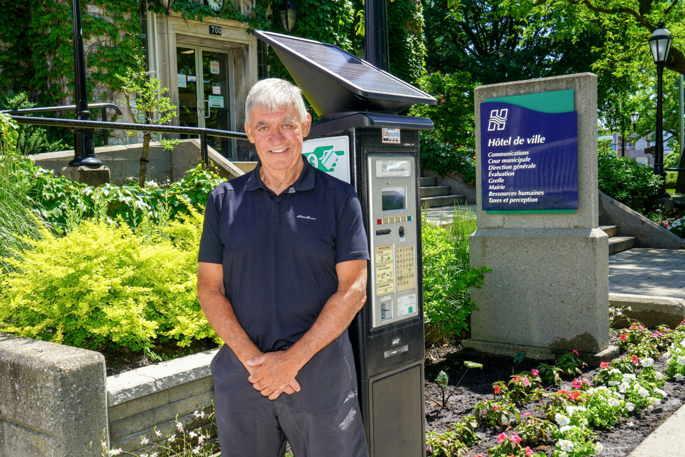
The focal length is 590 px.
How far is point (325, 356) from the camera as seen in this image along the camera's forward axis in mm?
2033

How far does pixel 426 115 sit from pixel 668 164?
115 feet

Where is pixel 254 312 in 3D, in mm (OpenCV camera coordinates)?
(-304, 289, 2043)

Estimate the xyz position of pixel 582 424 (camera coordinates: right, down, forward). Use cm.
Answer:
(132, 107, 323)

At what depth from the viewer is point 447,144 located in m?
14.8

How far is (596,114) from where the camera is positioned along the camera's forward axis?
4527mm

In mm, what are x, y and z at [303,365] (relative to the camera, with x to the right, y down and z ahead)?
(-130, 457, 1963)

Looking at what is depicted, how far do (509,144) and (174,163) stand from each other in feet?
18.8

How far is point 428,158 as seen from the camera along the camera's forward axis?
43.5ft

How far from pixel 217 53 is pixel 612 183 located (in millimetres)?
9236

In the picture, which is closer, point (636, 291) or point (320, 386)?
point (320, 386)

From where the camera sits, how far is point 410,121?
102 inches

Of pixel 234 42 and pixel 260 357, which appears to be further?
pixel 234 42

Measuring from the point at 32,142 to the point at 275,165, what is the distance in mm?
8249

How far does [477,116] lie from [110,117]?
28.5 ft

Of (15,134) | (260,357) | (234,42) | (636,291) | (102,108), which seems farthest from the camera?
(234,42)

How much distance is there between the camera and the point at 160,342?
3.56m

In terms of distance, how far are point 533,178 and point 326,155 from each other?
2.67m

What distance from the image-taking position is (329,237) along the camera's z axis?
2.01m

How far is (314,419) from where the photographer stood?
1.99 metres

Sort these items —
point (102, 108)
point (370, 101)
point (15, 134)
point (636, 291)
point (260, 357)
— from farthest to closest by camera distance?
point (102, 108) → point (636, 291) → point (15, 134) → point (370, 101) → point (260, 357)

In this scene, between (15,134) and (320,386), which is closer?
(320,386)

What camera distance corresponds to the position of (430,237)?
4938 mm
